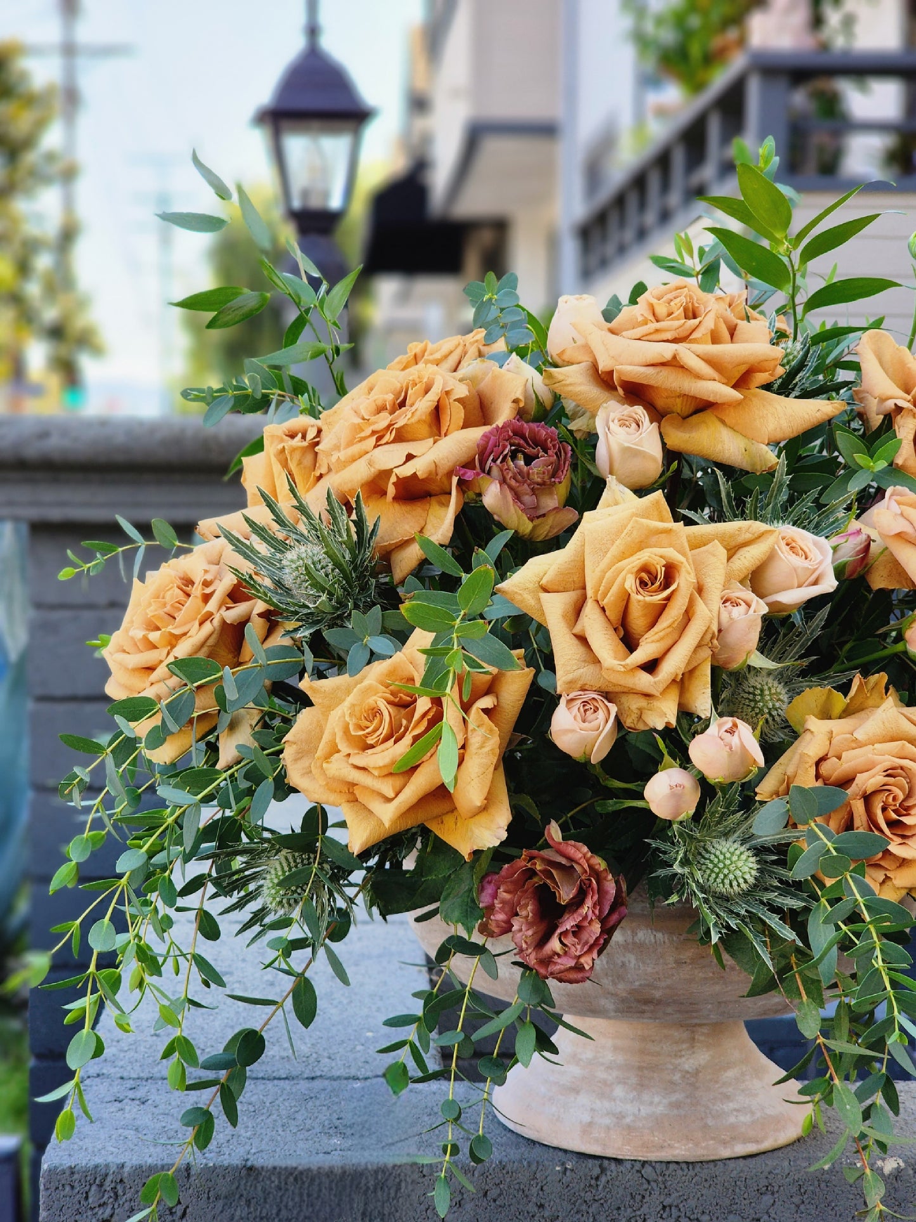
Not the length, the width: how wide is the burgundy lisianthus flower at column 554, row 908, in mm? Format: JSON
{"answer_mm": 60}
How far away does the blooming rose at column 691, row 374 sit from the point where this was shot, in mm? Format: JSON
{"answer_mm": 930}
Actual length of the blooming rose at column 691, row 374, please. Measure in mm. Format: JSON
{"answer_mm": 130}
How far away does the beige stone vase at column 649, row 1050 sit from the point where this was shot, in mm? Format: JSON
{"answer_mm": 1049}
